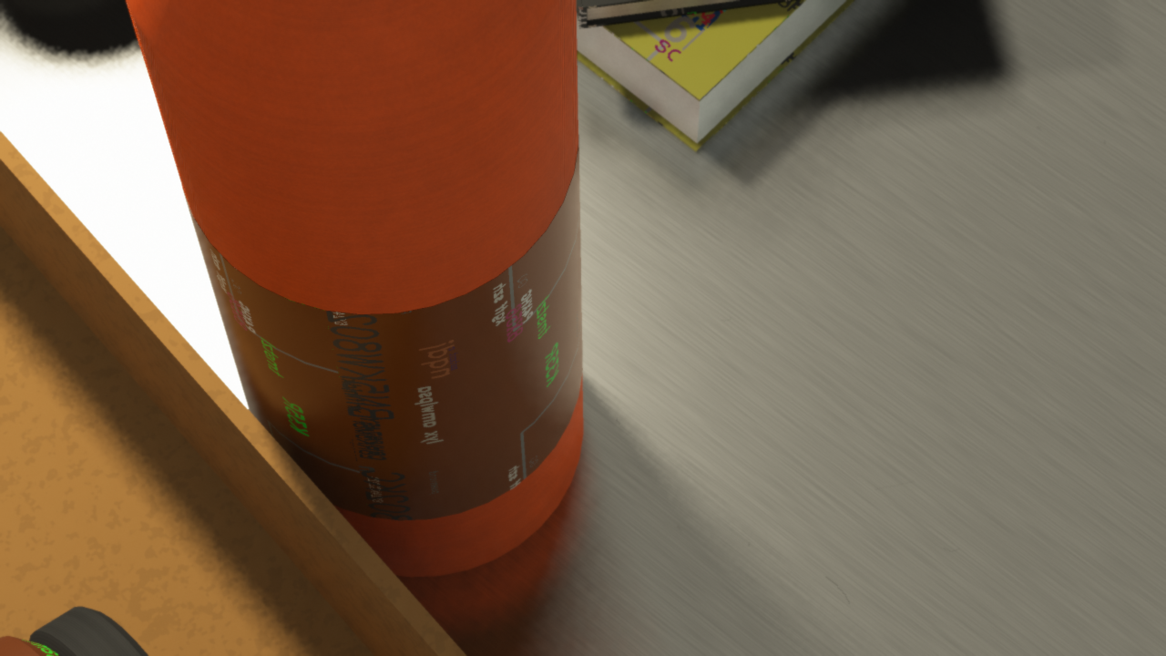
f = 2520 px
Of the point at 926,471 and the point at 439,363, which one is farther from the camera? The point at 926,471.
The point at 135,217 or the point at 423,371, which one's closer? The point at 423,371.
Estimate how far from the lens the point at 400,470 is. 23.9 inches.
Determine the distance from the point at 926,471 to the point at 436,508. 5.5 inches.
